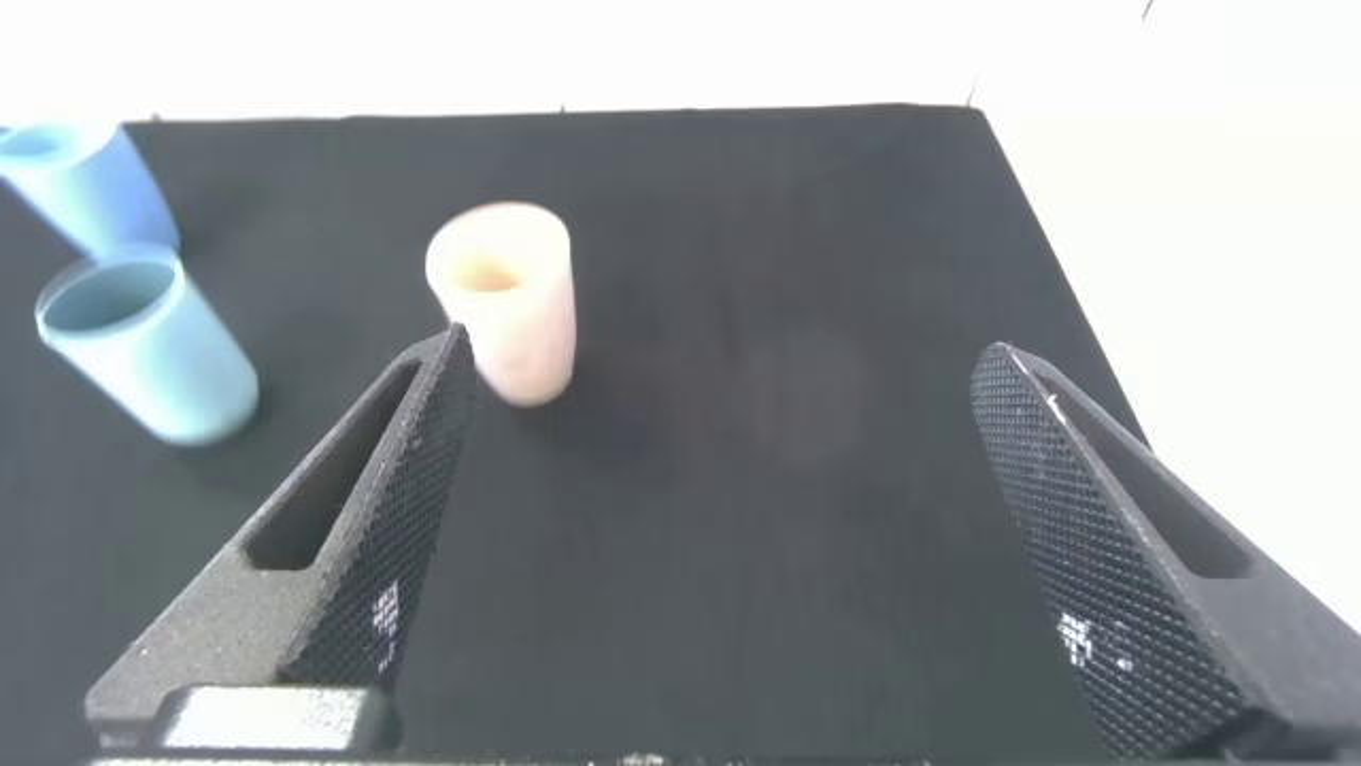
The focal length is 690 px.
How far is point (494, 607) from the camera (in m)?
0.35
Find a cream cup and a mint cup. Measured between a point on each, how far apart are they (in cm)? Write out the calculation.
Cream cup: pixel (507, 298), depth ≈ 36.5 cm
Mint cup: pixel (145, 339), depth ≈ 36.5 cm
Offset across the image ≈ 19.5 cm
Depth offset = 36.5 − 36.5 = 0.0 cm
Distance = √(offset across the image² + depth offset²) = √(19.5² + 0.0²) = 19.5 cm
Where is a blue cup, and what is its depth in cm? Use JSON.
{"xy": [90, 181], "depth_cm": 47.7}
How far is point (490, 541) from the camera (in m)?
0.38
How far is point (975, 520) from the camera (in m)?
0.38
